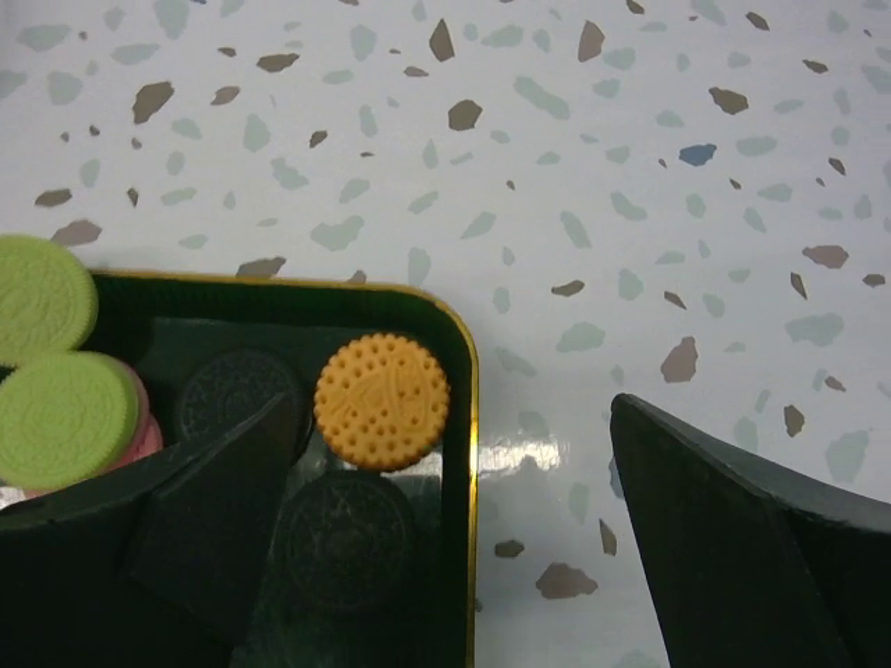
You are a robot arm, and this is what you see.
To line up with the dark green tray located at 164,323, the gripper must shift left.
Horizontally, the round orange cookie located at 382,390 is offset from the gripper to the left.
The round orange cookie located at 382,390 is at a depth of 19 centimetres.
